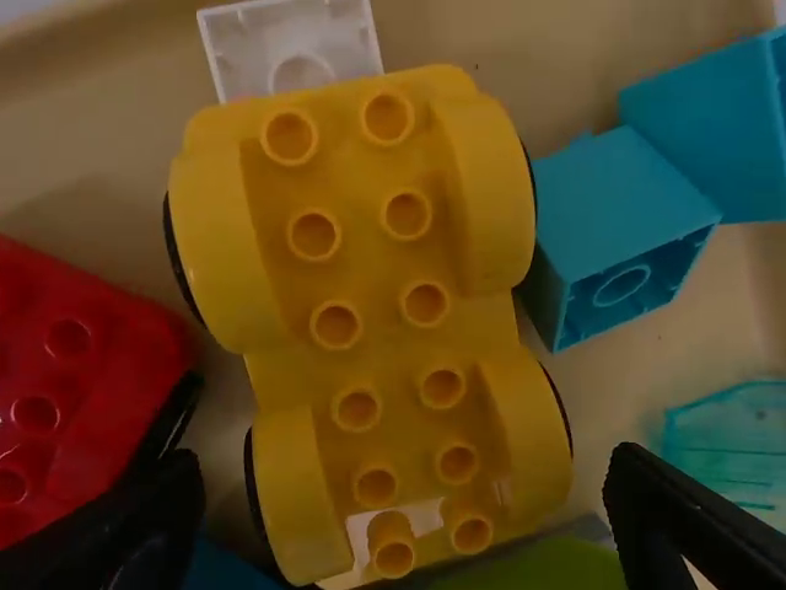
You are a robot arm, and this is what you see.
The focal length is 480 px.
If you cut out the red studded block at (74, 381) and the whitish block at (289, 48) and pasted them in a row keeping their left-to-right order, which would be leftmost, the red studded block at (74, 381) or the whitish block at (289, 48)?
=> the red studded block
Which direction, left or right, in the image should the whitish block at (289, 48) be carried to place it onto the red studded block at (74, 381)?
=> left
